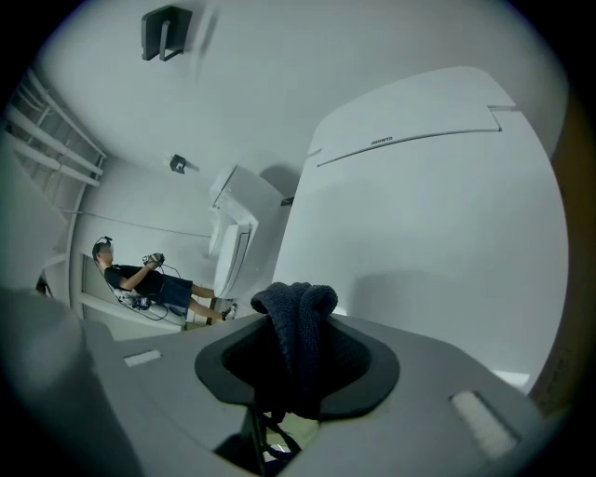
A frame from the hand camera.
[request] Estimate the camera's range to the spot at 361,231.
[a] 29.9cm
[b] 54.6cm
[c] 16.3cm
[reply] [c]
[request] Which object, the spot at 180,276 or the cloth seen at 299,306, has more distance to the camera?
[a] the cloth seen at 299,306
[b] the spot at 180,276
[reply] [b]
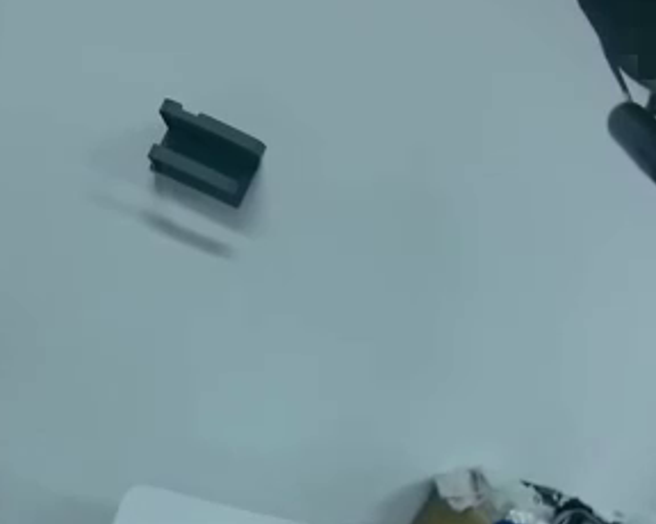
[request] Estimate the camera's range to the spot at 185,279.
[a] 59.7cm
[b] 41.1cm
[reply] [a]
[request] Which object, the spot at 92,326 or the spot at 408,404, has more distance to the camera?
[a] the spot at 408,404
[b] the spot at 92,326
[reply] [a]
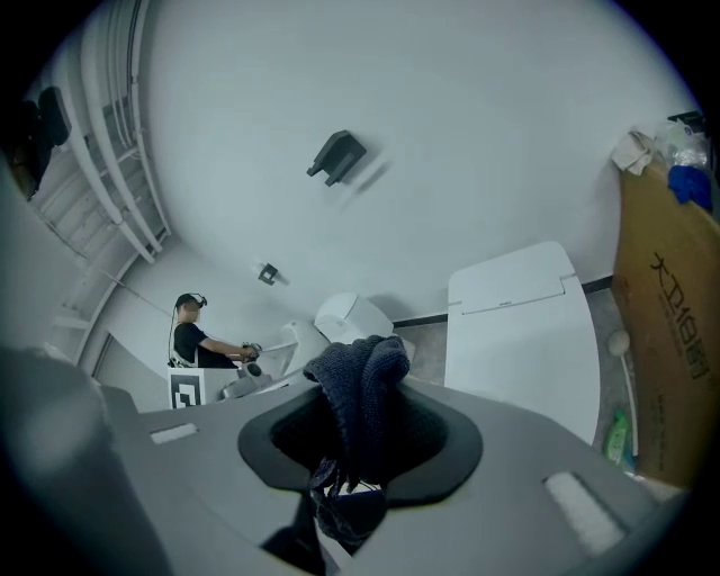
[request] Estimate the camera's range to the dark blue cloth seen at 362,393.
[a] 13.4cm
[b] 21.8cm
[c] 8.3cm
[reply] [c]
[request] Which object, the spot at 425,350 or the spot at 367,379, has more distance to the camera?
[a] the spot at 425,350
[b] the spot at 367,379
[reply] [a]
